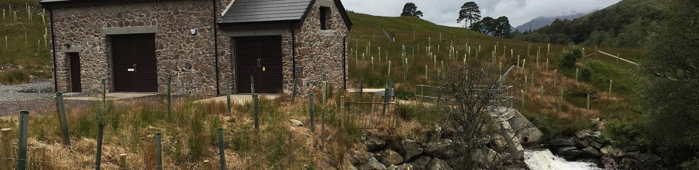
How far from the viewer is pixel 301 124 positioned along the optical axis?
10836 mm

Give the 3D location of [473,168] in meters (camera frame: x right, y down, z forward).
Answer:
(3.29, 2.22, 11.93)

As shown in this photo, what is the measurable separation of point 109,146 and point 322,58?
928cm

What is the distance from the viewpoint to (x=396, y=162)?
11.5 meters

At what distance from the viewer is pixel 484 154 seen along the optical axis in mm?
12188

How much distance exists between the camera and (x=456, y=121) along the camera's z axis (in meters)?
12.4

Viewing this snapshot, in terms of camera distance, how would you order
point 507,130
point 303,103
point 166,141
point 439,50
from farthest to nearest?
point 439,50 → point 507,130 → point 303,103 → point 166,141

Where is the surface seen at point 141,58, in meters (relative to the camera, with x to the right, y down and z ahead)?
(-7.89, -0.99, 17.08)

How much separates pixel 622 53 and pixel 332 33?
78.8 ft

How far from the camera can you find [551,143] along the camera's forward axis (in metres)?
18.0

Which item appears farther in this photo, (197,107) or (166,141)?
(197,107)

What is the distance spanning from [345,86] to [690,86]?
1198 centimetres

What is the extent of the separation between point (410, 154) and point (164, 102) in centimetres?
669

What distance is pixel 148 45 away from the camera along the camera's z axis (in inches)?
665

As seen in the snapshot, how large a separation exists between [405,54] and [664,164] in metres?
15.1

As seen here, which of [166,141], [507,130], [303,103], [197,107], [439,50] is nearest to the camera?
[166,141]

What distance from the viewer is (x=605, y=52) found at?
32438mm

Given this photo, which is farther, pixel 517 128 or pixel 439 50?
pixel 439 50

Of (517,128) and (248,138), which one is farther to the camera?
(517,128)

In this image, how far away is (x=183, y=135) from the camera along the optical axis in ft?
29.1

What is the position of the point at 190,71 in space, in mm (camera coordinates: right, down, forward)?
(-5708, -476, 16156)

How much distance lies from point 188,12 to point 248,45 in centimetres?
238

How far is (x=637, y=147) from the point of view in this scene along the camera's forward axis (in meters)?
17.0
